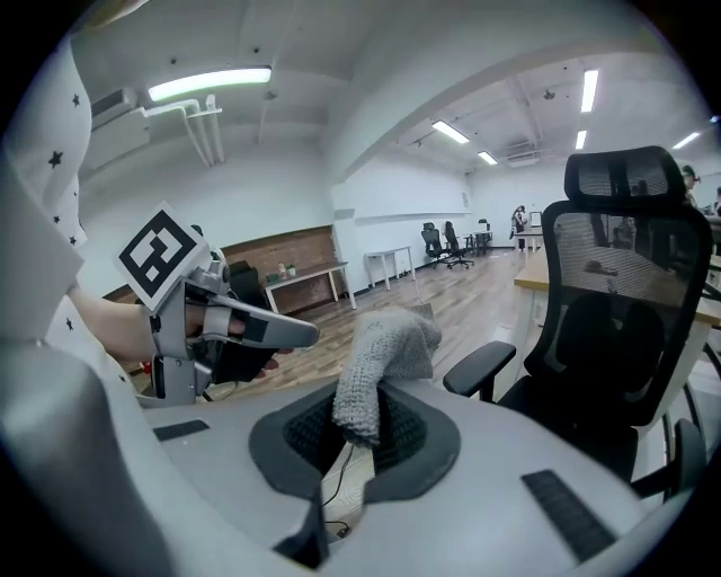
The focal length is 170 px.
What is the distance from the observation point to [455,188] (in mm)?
4551

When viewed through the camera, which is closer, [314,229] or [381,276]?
[314,229]

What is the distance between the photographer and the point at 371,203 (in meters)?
3.101

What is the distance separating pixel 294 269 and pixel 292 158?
190.2 centimetres

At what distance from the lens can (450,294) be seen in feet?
7.628

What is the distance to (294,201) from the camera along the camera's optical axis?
2.415 m

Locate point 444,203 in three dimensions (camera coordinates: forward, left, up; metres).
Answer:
(4.294, -2.298, 2.498)

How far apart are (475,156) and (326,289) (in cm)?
558.1

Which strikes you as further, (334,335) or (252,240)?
(252,240)

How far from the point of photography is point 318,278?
290.7cm

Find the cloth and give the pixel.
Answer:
[377,362]

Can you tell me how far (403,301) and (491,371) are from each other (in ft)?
7.039

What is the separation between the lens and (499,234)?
14.446 ft

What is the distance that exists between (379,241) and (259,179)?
2395 mm

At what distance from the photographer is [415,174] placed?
3577 mm

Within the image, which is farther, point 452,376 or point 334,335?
point 334,335

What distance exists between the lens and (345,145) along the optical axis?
1.951 m

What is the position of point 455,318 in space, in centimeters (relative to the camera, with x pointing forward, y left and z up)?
(169.1, -98.5, -29.7)
